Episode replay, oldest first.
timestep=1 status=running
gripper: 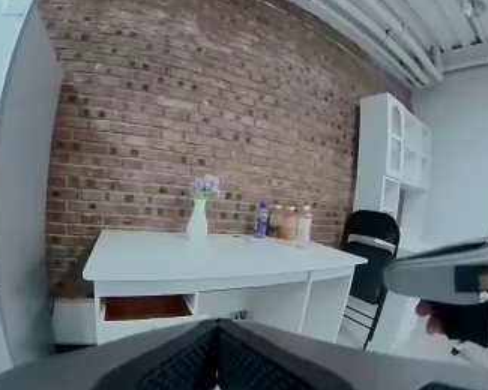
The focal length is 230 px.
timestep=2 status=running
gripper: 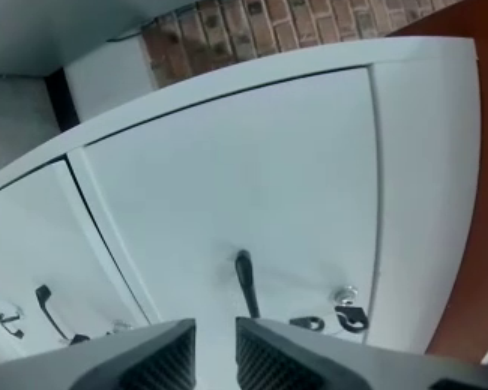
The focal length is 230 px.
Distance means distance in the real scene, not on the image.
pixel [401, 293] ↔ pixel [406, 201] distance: 76 mm
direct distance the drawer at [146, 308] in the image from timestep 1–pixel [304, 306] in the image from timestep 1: 671 mm
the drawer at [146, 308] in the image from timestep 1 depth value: 752 mm
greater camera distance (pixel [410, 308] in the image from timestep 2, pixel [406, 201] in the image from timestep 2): pixel [410, 308] in the image from timestep 2
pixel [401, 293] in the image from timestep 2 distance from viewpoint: 146 mm
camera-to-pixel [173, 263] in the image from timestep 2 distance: 149 mm
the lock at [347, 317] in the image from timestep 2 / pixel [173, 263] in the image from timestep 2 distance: 133 mm
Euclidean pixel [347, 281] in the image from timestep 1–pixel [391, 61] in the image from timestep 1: 2402 mm
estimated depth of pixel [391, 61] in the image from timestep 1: 2108 mm
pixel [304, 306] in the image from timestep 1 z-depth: 938 mm
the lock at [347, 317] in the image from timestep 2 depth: 148 mm
